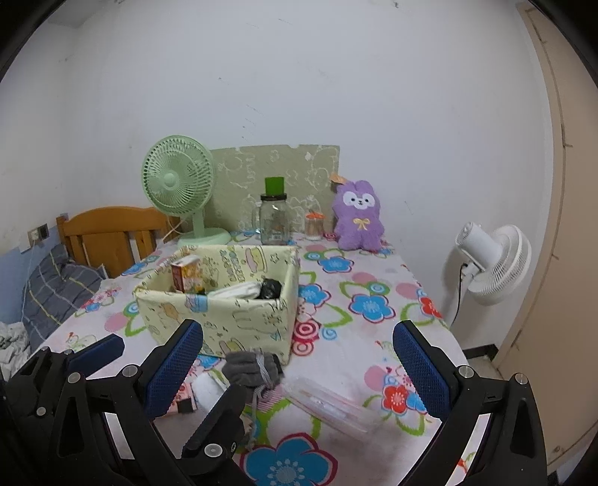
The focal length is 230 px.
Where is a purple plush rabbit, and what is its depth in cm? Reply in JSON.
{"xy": [355, 205], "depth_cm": 59.8}
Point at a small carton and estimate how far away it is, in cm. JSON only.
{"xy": [187, 277], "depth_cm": 29.0}
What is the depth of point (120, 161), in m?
0.671
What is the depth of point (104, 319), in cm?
30.2
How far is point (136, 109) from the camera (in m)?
0.588
